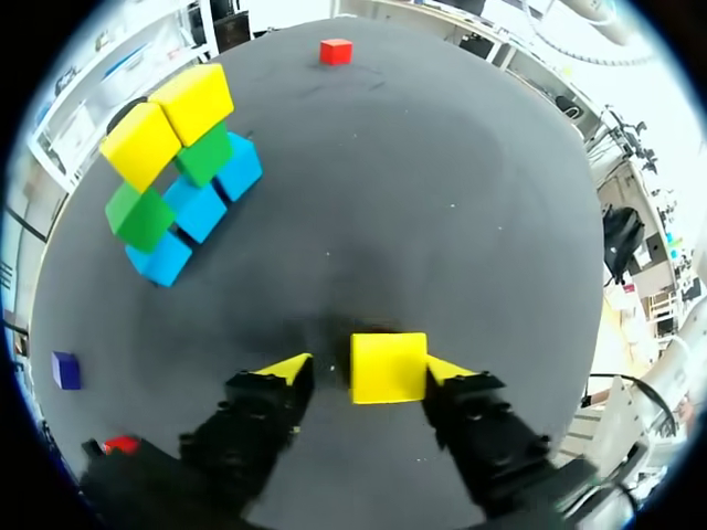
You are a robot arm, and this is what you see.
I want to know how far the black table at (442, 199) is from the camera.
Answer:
15.3 cm
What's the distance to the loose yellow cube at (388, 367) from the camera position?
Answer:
9.1 cm
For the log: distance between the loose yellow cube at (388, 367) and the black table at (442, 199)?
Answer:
11.8 cm
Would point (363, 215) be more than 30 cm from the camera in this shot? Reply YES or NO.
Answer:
NO
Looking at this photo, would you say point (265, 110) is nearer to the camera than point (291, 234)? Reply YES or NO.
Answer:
NO
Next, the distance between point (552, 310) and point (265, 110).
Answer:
30.3 cm
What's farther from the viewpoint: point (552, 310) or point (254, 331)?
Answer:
Point (552, 310)
